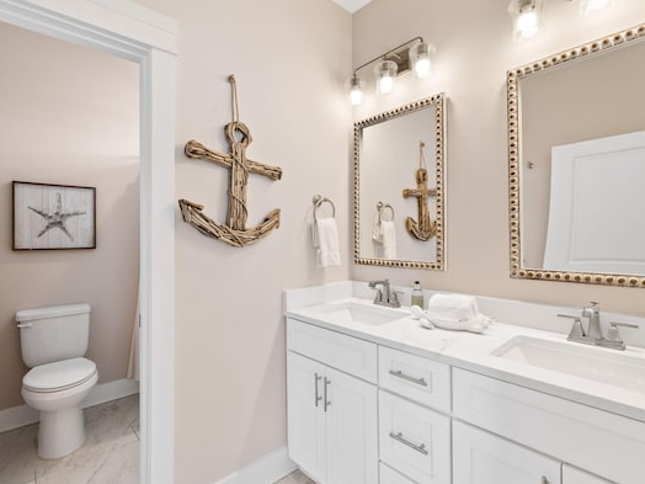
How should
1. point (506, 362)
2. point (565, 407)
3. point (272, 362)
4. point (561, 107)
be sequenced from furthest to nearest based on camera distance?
point (272, 362), point (561, 107), point (506, 362), point (565, 407)

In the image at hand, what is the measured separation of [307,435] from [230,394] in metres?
0.43

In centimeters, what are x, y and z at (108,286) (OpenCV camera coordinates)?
(-167, 34, 262)

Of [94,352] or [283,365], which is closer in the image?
[283,365]

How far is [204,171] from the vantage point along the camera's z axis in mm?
1489

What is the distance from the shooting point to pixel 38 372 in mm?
2025

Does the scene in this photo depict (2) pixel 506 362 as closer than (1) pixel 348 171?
Yes

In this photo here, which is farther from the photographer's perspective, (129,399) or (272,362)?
(129,399)

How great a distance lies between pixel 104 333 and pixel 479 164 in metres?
2.84

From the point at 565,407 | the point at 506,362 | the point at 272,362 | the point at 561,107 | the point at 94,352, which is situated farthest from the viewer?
the point at 94,352

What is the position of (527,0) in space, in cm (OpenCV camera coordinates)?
(81, -95, 130)

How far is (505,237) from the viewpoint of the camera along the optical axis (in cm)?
148

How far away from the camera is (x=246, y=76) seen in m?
1.62

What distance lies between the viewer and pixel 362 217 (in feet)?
6.83

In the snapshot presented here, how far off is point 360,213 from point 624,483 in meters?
1.57

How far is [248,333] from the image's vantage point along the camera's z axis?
1.65 metres

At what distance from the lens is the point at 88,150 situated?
249 centimetres

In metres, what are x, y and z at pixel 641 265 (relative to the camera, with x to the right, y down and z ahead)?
(1.11, 0.08, 1.16)

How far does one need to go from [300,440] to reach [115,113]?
2.68m

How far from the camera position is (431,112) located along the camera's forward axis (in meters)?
1.73

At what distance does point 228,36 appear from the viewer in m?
1.56

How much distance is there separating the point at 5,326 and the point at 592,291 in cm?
326

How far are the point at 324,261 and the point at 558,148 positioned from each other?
118 centimetres
